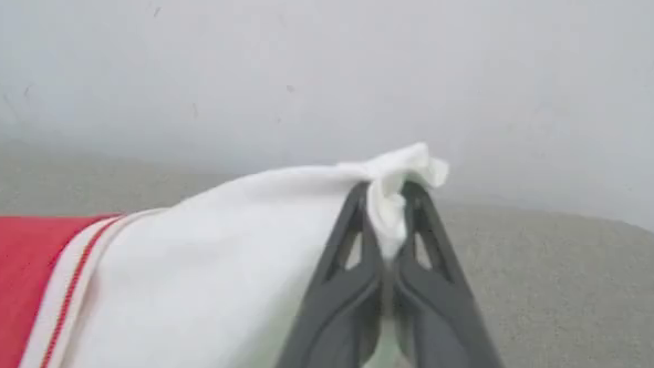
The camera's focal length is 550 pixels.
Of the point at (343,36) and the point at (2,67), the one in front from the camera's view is the point at (343,36).
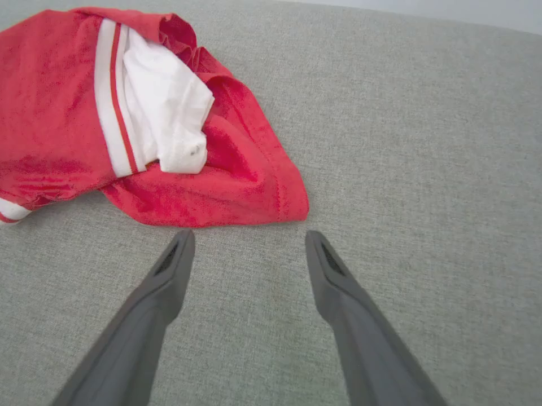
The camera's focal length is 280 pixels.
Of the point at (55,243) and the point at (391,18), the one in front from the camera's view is the point at (55,243).
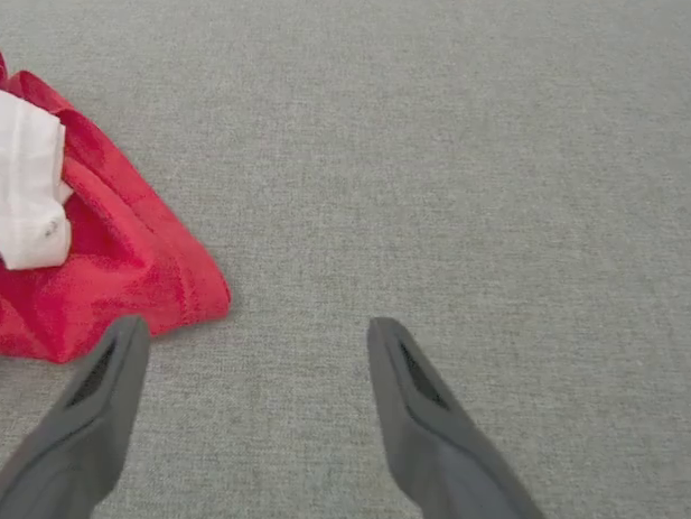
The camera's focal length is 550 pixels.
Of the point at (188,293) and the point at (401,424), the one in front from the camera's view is the point at (401,424).
